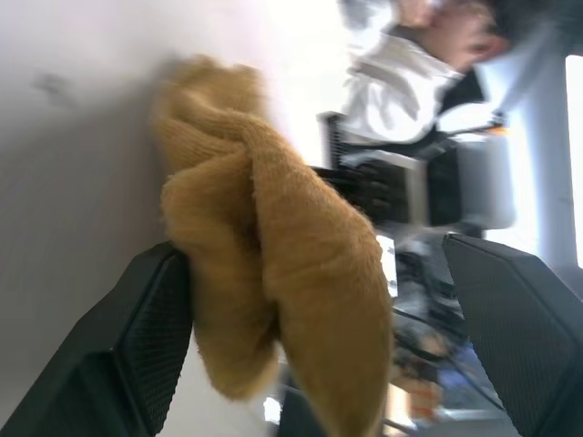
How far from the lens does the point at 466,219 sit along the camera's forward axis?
0.169 meters

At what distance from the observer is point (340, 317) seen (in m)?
0.077

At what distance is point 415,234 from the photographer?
0.204 metres

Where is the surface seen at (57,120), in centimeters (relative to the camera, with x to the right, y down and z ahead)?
(-5.6, -2.4, 8.6)

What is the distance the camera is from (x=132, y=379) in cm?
6.1

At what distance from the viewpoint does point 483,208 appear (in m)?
0.159

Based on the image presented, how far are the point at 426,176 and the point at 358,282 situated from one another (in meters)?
0.146

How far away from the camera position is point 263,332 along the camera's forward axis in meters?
0.086

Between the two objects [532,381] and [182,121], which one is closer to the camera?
[532,381]

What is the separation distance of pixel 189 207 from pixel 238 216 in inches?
0.45

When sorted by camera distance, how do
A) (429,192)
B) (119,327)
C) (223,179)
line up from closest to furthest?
(119,327), (223,179), (429,192)

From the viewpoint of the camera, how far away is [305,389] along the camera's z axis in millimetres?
77

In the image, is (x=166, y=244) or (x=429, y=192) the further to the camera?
(x=429, y=192)

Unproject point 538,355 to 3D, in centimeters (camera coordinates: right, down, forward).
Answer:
(4.3, 2.4, 6.2)

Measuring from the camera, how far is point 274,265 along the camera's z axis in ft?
0.266

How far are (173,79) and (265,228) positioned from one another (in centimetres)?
7.4

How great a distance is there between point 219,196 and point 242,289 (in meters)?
0.022

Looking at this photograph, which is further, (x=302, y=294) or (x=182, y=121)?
(x=182, y=121)

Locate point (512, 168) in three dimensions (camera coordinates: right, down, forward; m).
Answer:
(0.094, -0.022, 0.152)

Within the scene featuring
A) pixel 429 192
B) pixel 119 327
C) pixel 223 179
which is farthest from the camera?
pixel 429 192

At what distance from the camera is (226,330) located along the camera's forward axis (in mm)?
84

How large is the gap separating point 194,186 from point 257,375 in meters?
0.047

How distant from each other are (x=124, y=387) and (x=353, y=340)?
0.145 feet
